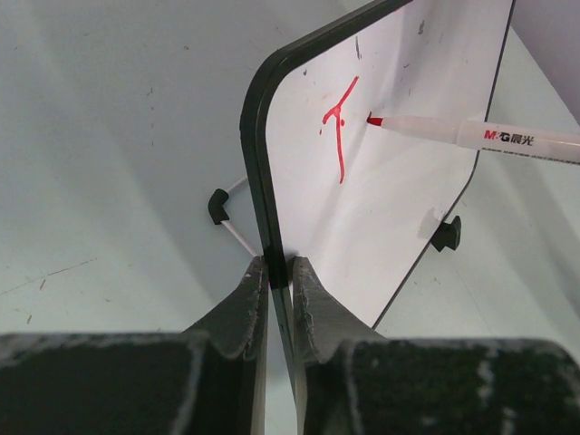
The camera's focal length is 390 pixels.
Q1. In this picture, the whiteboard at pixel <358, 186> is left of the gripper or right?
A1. right

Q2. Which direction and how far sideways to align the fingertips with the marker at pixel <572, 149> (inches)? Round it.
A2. 4 inches right

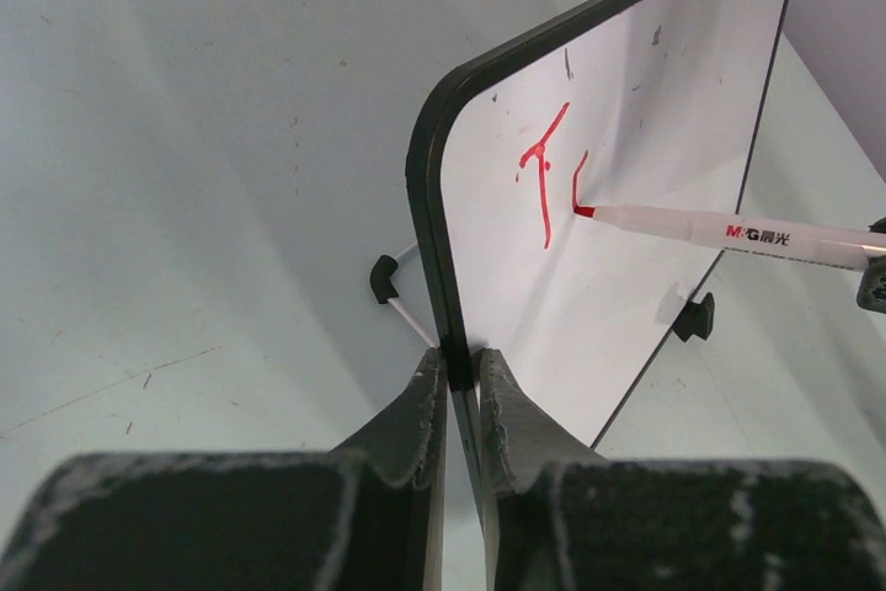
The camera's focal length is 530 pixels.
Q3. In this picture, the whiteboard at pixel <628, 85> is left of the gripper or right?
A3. right

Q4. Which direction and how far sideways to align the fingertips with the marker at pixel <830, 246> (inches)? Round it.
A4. 4 inches right

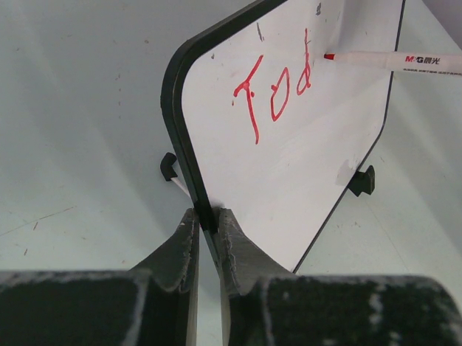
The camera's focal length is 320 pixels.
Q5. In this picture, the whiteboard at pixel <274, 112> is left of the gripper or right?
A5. right

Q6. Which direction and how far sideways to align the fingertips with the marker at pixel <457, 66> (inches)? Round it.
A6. 5 inches right

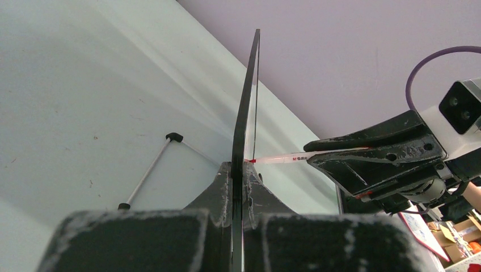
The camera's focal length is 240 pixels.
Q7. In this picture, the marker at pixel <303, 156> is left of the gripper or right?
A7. right

